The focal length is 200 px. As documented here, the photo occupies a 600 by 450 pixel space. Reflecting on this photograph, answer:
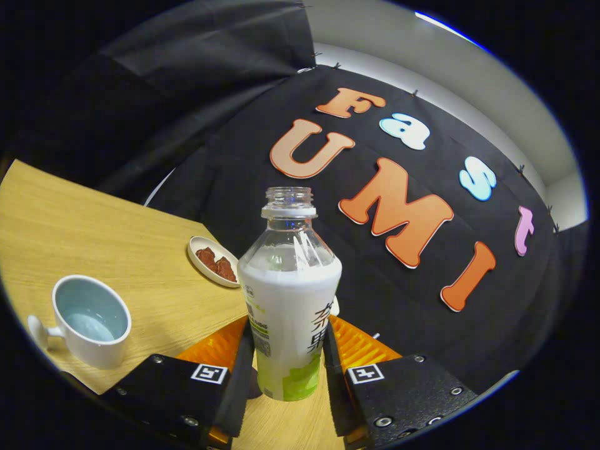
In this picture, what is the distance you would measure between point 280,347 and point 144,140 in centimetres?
94.5

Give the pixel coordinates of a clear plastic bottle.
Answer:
[288, 300]

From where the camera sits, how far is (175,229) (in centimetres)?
47.3

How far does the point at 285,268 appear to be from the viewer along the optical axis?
88 millimetres

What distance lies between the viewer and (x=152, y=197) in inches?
30.80

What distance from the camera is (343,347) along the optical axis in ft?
0.302

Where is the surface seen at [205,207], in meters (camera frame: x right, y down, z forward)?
(-0.372, -0.084, 0.747)

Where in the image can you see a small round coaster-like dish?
(214, 260)

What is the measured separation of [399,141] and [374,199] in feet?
1.094

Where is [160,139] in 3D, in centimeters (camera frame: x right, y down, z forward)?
(-58.7, -43.5, 65.6)

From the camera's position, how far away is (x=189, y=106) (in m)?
0.652

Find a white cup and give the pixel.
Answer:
[91,322]

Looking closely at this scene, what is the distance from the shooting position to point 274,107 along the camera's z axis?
0.829 meters

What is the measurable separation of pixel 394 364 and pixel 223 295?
1.193ft

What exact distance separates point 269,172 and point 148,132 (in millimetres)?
575

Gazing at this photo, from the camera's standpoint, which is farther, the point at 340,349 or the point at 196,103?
the point at 196,103

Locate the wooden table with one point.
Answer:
[91, 225]

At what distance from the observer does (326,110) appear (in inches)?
30.72

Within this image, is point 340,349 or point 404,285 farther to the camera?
point 404,285

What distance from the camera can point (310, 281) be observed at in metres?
0.086

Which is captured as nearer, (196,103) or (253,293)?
(253,293)
